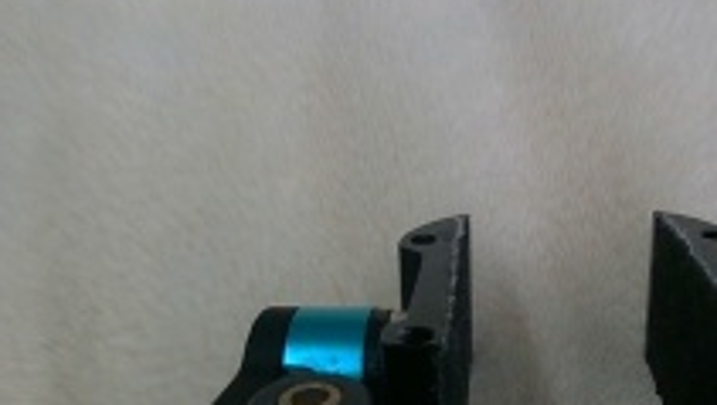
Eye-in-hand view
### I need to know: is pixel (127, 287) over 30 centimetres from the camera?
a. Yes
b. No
b.

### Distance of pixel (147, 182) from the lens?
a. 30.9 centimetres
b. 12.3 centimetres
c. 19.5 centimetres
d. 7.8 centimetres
c.

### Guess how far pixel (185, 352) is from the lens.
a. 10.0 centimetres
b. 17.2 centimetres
b.

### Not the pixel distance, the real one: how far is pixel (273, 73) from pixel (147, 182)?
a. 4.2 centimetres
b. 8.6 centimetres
a.

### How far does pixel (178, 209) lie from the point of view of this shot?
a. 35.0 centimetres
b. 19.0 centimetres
b.

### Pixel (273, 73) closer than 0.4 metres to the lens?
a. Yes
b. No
a.

